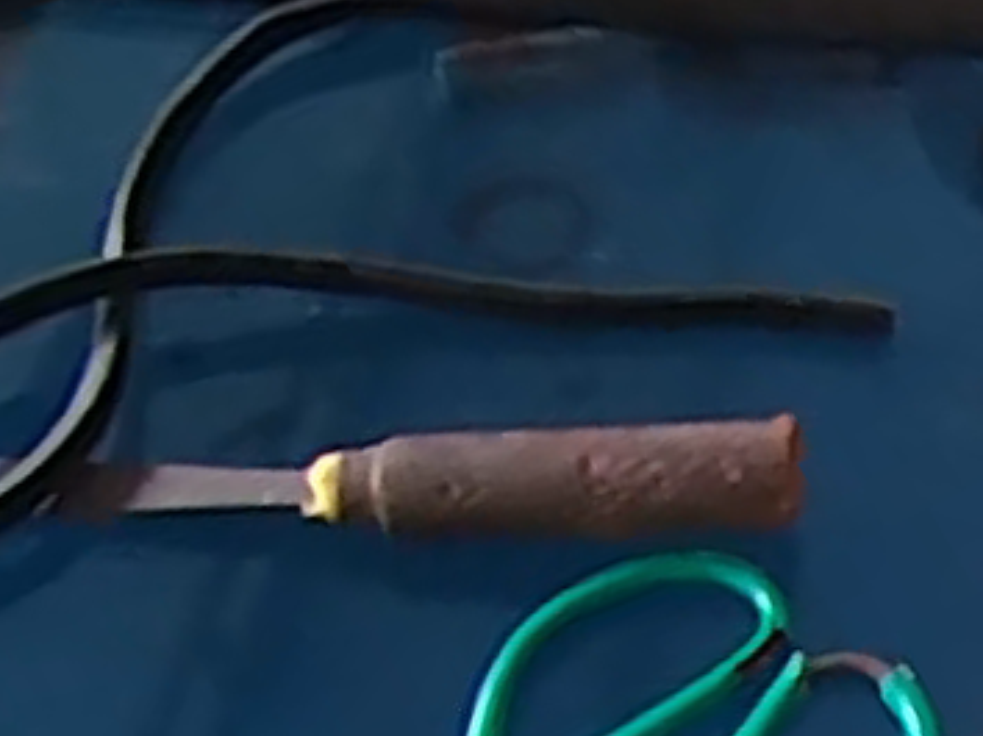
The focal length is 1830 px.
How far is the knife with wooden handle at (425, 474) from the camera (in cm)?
49.1
